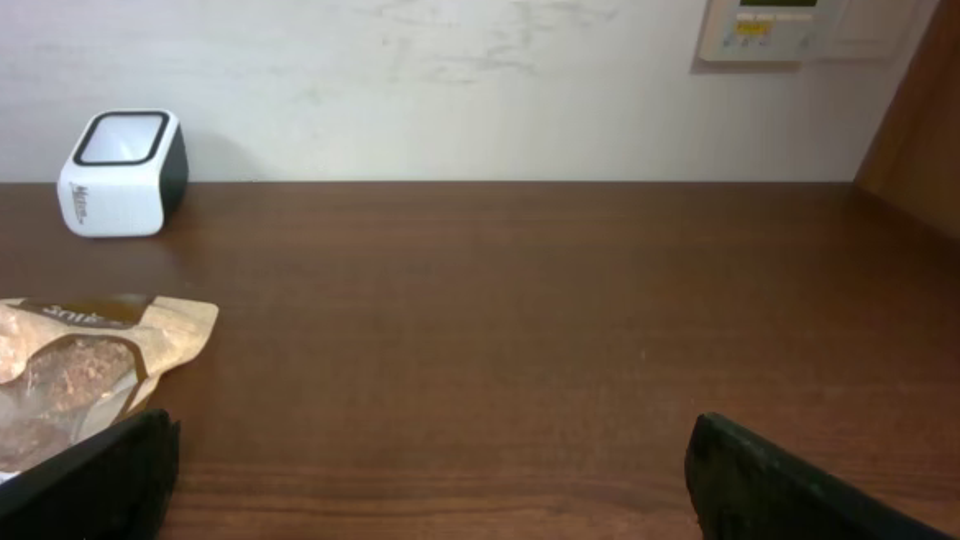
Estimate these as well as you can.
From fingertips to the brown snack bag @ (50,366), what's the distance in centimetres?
29.9 centimetres
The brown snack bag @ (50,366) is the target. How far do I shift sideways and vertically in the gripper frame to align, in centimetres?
21.7 centimetres left / 11.7 centimetres down
